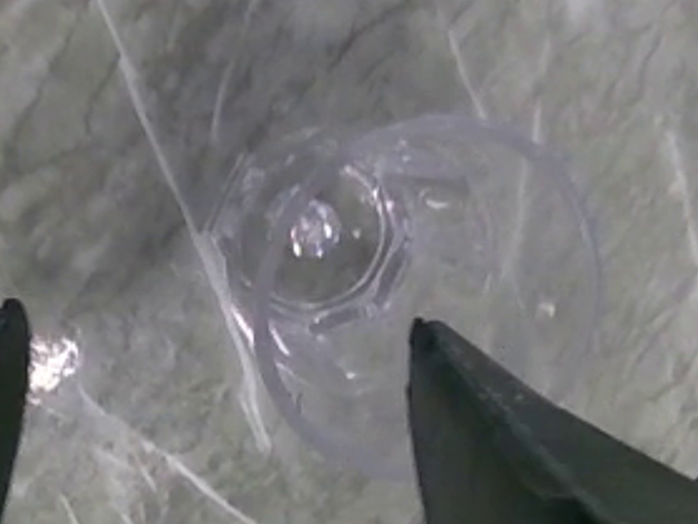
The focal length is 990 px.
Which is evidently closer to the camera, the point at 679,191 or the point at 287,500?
the point at 287,500

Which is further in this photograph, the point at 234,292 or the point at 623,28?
the point at 623,28

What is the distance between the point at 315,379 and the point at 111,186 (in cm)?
6.9

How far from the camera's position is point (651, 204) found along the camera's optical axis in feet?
0.878

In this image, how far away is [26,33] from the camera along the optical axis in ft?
0.661

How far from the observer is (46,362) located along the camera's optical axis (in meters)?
0.218

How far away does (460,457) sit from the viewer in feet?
0.373

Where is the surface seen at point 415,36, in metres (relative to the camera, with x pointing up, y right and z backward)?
(0.054, 0.015, -0.233)

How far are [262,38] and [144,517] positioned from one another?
11.7 cm

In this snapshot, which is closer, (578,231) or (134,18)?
(134,18)

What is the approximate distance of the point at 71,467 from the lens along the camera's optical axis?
0.225 metres

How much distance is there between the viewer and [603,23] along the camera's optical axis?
0.823 ft

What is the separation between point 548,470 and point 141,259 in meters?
0.147

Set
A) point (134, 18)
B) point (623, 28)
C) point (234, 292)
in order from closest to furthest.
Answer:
point (134, 18), point (234, 292), point (623, 28)

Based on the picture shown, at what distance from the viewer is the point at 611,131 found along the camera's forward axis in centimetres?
25.8

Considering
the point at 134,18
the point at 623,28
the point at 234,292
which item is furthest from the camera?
the point at 623,28

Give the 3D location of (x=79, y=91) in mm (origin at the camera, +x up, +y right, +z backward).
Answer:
(37, -59, -208)

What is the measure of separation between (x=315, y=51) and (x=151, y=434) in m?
0.098

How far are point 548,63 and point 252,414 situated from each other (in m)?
0.113

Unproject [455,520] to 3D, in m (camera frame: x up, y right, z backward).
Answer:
(-0.030, 0.012, -0.118)

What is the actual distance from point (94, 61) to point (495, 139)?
0.100 meters

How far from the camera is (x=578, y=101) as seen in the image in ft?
0.831

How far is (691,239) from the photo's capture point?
27.5cm
